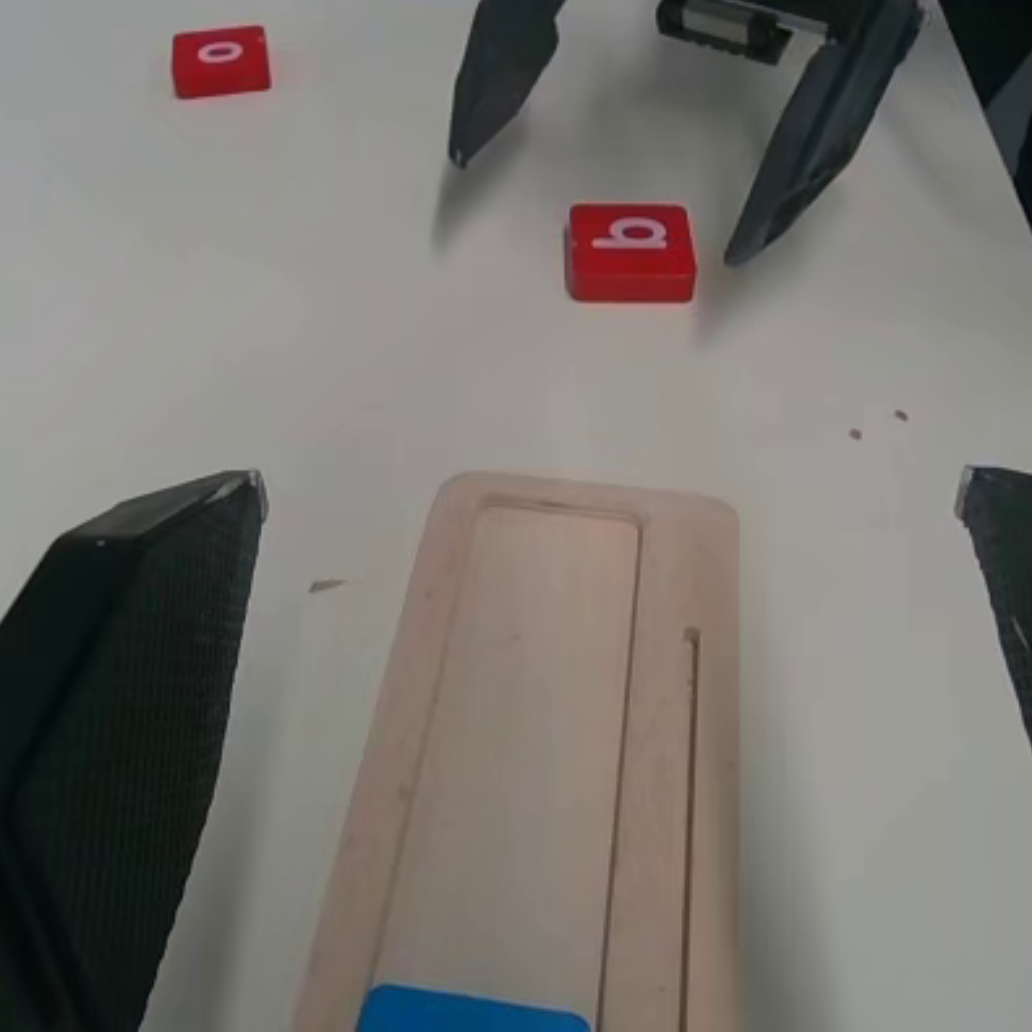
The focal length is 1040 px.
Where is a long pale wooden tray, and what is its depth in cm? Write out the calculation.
Location: (539, 847)
Edge pixels: (364, 753), (738, 753)
Size in pixels = 738 - 364 = 374 px
Physical size ~ 6.1 cm
Distance from the camera = focal length * physical size / size in pixels = 1040 * 6.1 / 374 = 17.0 cm
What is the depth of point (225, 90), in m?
0.336
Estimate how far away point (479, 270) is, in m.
0.266
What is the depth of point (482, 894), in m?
0.152
